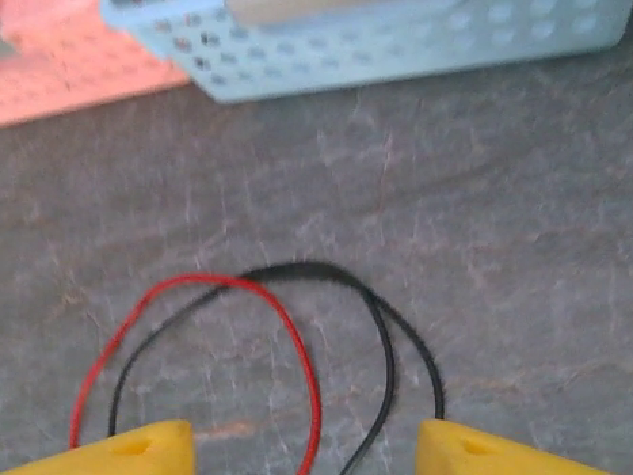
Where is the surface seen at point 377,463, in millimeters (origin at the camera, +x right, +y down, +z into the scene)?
(24, 88, 204)

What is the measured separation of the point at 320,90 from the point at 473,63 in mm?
75

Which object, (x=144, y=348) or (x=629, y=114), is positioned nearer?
(x=629, y=114)

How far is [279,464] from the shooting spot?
21.8cm

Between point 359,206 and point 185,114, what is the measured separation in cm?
12.3

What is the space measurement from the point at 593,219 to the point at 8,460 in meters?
0.302

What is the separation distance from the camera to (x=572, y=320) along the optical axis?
0.195 m

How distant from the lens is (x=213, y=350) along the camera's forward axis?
0.806ft

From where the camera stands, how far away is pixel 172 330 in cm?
25.7

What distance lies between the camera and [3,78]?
29.5 centimetres

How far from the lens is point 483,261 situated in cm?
21.3

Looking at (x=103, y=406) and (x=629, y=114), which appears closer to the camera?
(x=629, y=114)

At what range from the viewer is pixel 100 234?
0.295 meters

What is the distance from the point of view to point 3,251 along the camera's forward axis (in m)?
0.321

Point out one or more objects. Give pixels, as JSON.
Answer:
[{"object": "red cable", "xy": [309, 372]}]

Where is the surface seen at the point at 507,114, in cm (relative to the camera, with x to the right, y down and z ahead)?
(8.2, -5.2, 22.8)

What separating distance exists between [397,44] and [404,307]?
0.109 meters

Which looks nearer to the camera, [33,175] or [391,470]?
[391,470]
